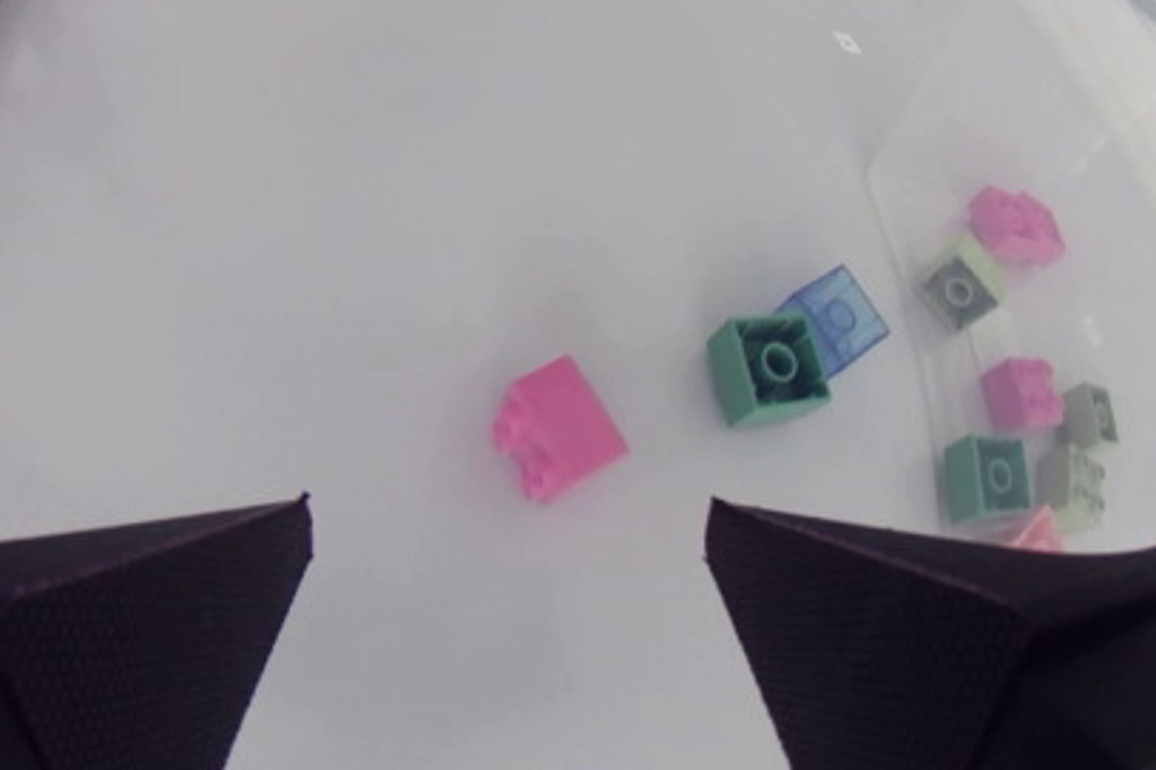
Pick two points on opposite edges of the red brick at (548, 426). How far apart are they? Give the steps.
Real span ≈ 3.1 cm
Edges: (519, 380), (584, 480)
Span in the image = √((584 − 519)² + (480 − 380)²) = 119 px
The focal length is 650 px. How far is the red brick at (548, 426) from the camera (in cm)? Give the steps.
Distance from the camera = focal length × real span / span in the image = 650 × 3.1 / 119 = 16.9 cm
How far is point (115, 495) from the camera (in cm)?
16.4
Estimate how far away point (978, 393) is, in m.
0.197
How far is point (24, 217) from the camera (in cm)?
19.4
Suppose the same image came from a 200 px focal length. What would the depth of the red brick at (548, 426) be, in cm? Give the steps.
Distance from the camera = focal length × real span / span in the image = 200 × 3.1 / 119 = 5.2 cm
